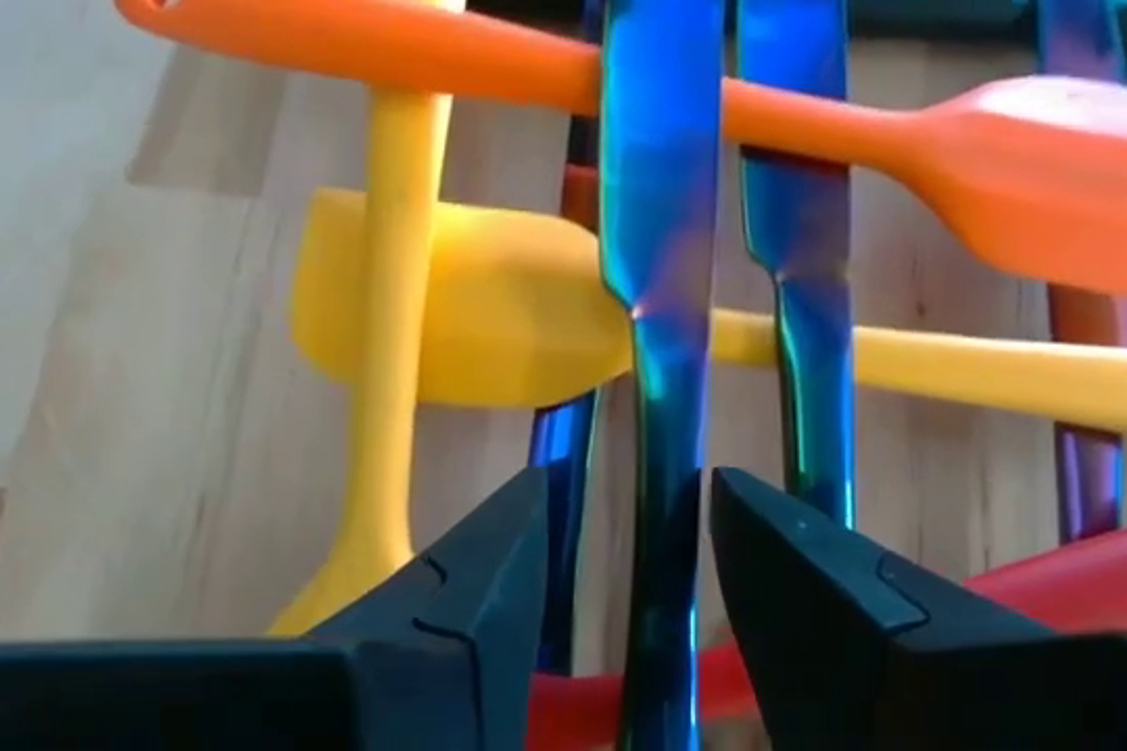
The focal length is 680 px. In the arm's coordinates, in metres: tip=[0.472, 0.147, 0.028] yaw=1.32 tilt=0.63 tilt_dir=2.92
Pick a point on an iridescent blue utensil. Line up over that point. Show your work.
Iridescent blue utensil: pixel (656, 313)
Spot straight below the gripper: (638, 489)
Offset right in the picture ≈ 0.002 m
Offset up in the picture ≈ 0.027 m
Picture right, in the arm's axes = (cos(yaw), sin(yaw)) = (cos(1.32), sin(1.32)) = (0.248, 0.969)
Picture up, in the arm's axes = (-sin(yaw), cos(yaw)) = (-0.969, 0.248)
Move = offset right × picture right + offset up × picture up = 0.002 × (0.248, 0.969) + 0.027 × (-0.969, 0.248) = (-0.026, 0.009) m
New position = tip + move = (0.472, 0.147) + (-0.026, 0.009) = (0.446, 0.156) m
Distance to move = √((-0.026)² + 0.009²) = 0.028 m
Lined up already (within 0.02 m)? 0.028 ≥ 0.02, so no
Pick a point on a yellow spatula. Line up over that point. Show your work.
Yellow spatula: pixel (458, 293)
Spot straight below the gripper: (638, 489)
Offset right in the picture ≈ -0.031 m
Offset up in the picture ≈ 0.035 m
Picture right, in the arm's axes = (cos(yaw), sin(yaw)) = (cos(1.32), sin(1.32)) = (0.248, 0.969)
Picture up, in the arm's axes = (-sin(yaw), cos(yaw)) = (-0.969, 0.248)
Move = offset right × picture right + offset up × picture up = -0.031 × (0.248, 0.969) + 0.035 × (-0.969, 0.248) = (-0.042, -0.021) m
New position = tip + move = (0.472, 0.147) + (-0.042, -0.021) = (0.430, 0.126) m
Distance to move = √((-0.042)² + (-0.021)²) = 0.047 m
Lined up already (within 0.02 m)? 0.047 ≥ 0.02, so no
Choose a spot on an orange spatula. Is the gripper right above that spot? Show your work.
Orange spatula: pixel (1023, 170)
Spot straight below the gripper: (638, 489)
Offset right in the picture ≈ 0.069 m
Offset up in the picture ≈ 0.056 m
Picture right, in the arm's axes = (cos(yaw), sin(yaw)) = (cos(1.32), sin(1.32)) = (0.248, 0.969)
Picture up, in the arm's axes = (-sin(yaw), cos(yaw)) = (-0.969, 0.248)
Move = offset right × picture right + offset up × picture up = 0.069 × (0.248, 0.969) + 0.056 × (-0.969, 0.248) = (-0.037, 0.081) m
New position = tip + move = (0.472, 0.147) + (-0.037, 0.081) = (0.435, 0.228) m
Distance to move = √((-0.037)² + 0.081²) = 0.089 m
Lined up (within 0.02 m)? 0.089 ≥ 0.02, so no
